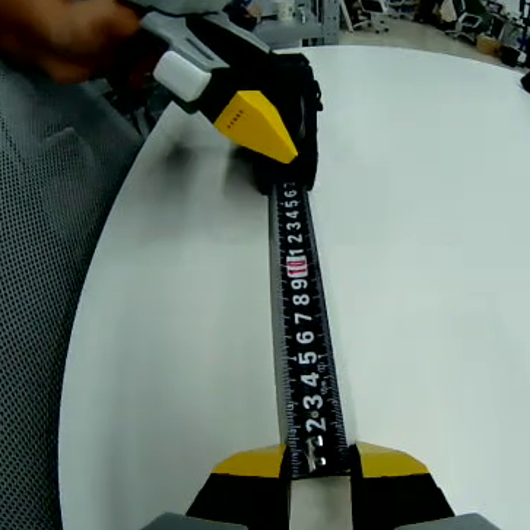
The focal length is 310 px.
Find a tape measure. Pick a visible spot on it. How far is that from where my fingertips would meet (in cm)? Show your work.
Where the fingertips would meet: pixel (320, 441), depth ≈ 12.5 cm
Tape measure: pixel (310, 402), depth ≈ 12.3 cm
Forward = object depth − fingertip depth = 12.3 − 12.5 = -0.2 cm
Right of the fingertips ≈ -0.4 cm
Down from the fingertips ≈ -2.0 cm
Distance = √(forward² + right² + down²) = √((-0.2)² + (-0.4)² + (-2.0)²) = 2.0 cm
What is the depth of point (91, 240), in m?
0.21
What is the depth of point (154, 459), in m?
0.12
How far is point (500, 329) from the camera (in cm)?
14.9
